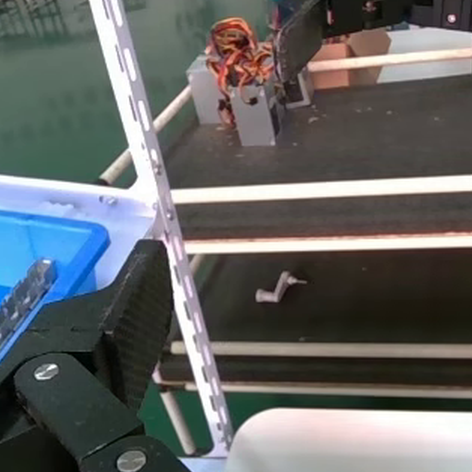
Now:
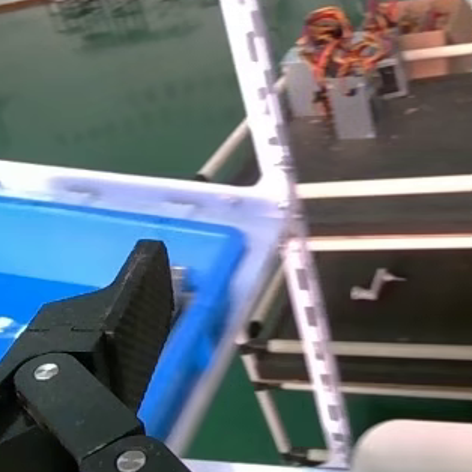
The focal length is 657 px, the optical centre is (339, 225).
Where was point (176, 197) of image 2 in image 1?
[56, 198]
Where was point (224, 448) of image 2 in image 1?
hidden
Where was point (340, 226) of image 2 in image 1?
[237, 229]
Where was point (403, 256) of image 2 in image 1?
[301, 259]
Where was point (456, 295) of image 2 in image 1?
[355, 296]
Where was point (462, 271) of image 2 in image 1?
[362, 273]
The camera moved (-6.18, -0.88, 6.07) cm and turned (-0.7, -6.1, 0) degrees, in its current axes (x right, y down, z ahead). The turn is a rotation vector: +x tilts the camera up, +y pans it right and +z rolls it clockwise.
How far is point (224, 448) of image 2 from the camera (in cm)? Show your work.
Match in image 1: hidden, so can't triangulate
Estimated depth ≈ 167.1 cm
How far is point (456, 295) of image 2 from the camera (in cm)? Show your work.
Match in image 1: (355, 296)
Lens distortion: small
With the camera's turn undone = (355, 296) rotated by (0.7, 6.1, 0) degrees = (425, 288)
Disparity in x = 425 - 456 = -31 px
Pixels from centre = 425 - 339 = 86 px
Depth = (focal length * move right - pixels from centre * move ahead) / disparity = (657 * (-6.18) - 86 * 6.07) / (-31) = (-4060.26 - 522.02) / (-31) = -4582.28 / (-31) = 147.8 cm
